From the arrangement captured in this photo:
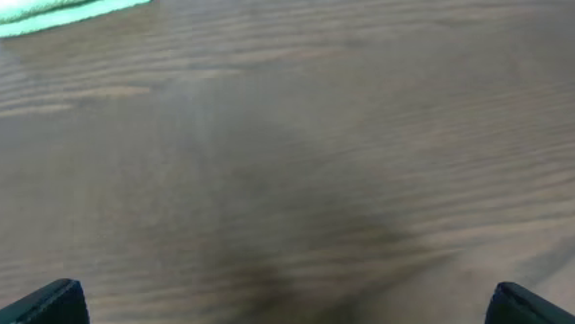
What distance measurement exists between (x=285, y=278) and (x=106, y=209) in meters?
0.126

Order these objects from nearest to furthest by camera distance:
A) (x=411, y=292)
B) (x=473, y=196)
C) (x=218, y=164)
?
1. (x=411, y=292)
2. (x=473, y=196)
3. (x=218, y=164)

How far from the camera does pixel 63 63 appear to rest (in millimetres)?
362

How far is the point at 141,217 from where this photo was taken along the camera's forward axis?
278 millimetres

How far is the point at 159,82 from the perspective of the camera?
343 mm

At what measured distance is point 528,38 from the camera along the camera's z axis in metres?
0.347

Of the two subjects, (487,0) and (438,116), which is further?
(487,0)

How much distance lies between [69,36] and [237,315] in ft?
0.961

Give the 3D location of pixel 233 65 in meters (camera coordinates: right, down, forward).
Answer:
(-0.044, -0.078, 0.349)

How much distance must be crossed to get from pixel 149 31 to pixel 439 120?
25.5 centimetres

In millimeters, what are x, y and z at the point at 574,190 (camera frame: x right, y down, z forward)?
(177, 17, 270)

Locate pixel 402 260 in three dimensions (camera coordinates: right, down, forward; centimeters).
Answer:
(6.6, 5.6, 25.3)

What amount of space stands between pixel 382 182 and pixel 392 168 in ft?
0.041

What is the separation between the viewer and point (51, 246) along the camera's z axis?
0.270m

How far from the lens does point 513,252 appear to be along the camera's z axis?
9.91 inches

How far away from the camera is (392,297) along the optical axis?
241mm

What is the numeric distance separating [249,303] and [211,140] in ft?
0.387

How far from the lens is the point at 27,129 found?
1.065 feet

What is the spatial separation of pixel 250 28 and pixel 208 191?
161 millimetres

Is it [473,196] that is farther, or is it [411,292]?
[473,196]

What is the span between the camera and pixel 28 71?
0.360m

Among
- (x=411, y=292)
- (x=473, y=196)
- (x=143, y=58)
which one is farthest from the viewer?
(x=143, y=58)

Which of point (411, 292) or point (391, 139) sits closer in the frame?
point (411, 292)
